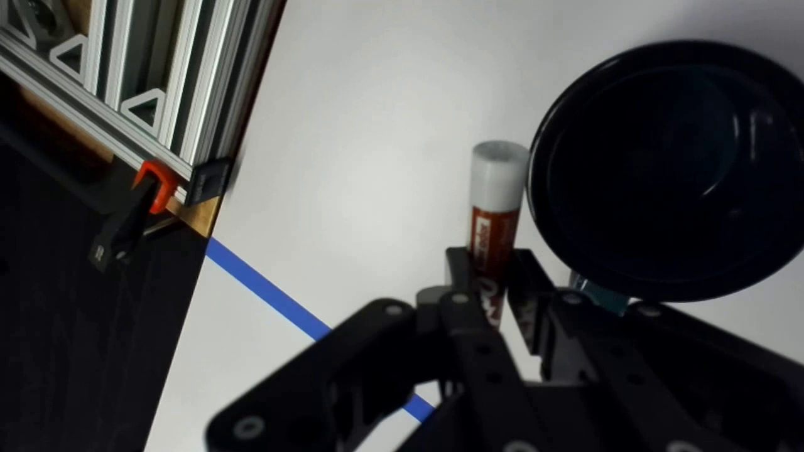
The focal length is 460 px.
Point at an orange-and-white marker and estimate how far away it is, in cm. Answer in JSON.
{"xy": [500, 157], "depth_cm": 14.8}
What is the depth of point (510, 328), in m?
0.333
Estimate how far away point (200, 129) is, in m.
0.325
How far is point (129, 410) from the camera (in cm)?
212.8
